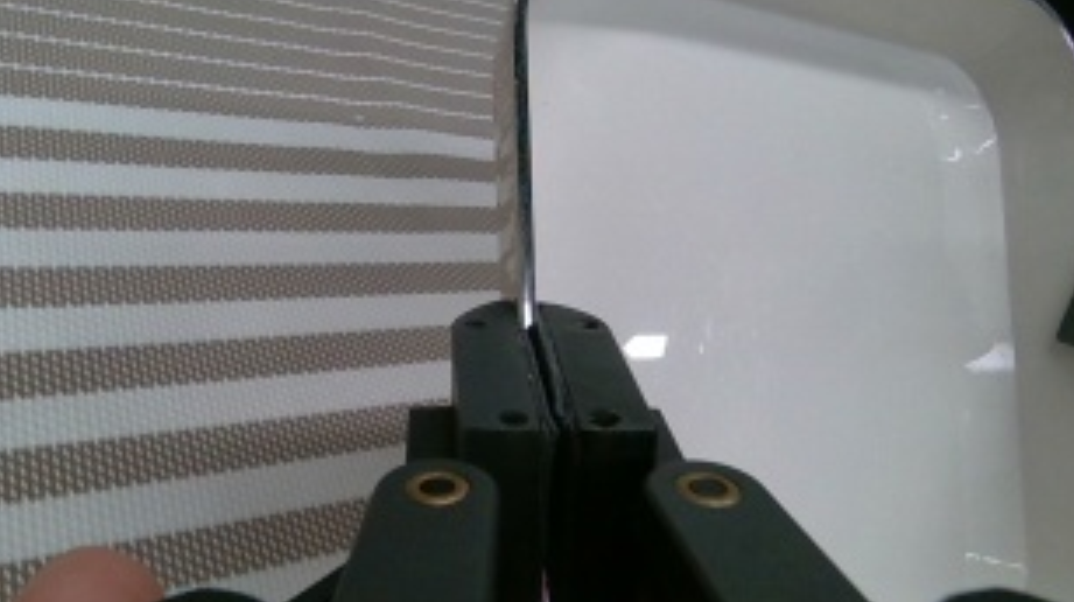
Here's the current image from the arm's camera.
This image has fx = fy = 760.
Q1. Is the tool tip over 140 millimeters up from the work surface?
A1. No.

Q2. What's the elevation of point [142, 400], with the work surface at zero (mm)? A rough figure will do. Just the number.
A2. 0

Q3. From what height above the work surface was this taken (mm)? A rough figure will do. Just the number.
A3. 160

